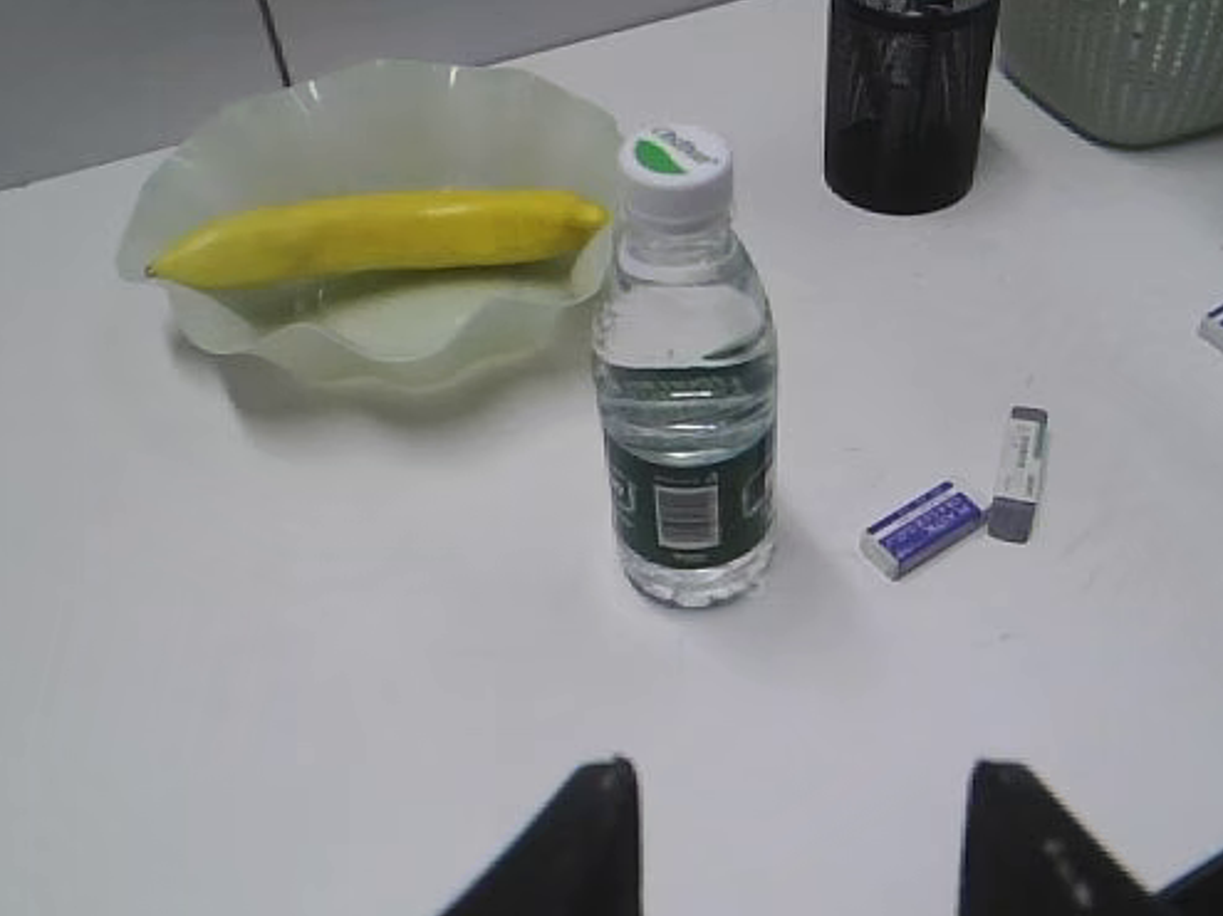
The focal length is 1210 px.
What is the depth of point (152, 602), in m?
0.441
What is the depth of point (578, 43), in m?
0.714
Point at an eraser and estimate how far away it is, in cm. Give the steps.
Location: (929, 523)
Edge pixels: (870, 561), (969, 499)
Size in the image = sqrt((969 - 870)^2 + (561 - 499)^2) = 117 px
True size ≈ 4.6 cm
Distance from the camera = focal length * true size / size in the image = 1210 * 4.6 / 117 = 47.6 cm
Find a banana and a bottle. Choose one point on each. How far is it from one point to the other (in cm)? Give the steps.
Banana: pixel (451, 226), depth ≈ 52.9 cm
Bottle: pixel (682, 337), depth ≈ 35.4 cm
Offset in the image plane ≈ 13.5 cm
Depth offset = 52.9 - 35.4 = 17.5 cm
Distance = sqrt(offset in the image plane^2 + depth offset^2) = sqrt(13.5^2 + 17.5^2) = 22.1 cm
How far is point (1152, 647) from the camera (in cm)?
43.2
